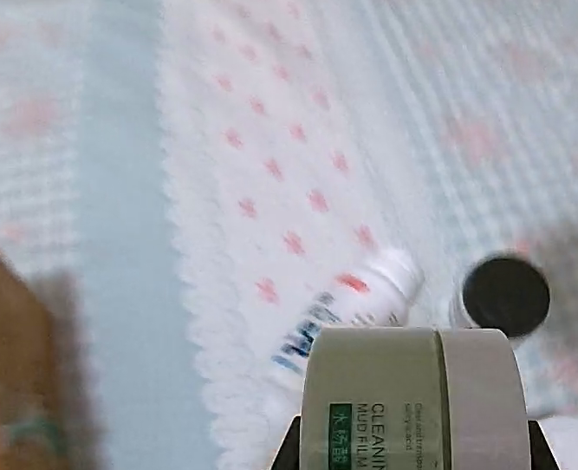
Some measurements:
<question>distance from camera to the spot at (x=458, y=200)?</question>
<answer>about 13.2 inches</answer>
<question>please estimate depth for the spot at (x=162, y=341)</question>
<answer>about 11.3 inches</answer>
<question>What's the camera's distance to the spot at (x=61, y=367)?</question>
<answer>about 10.9 inches</answer>
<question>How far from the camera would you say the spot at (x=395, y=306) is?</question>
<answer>about 11.5 inches</answer>
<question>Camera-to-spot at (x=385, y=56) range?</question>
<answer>about 16.0 inches</answer>
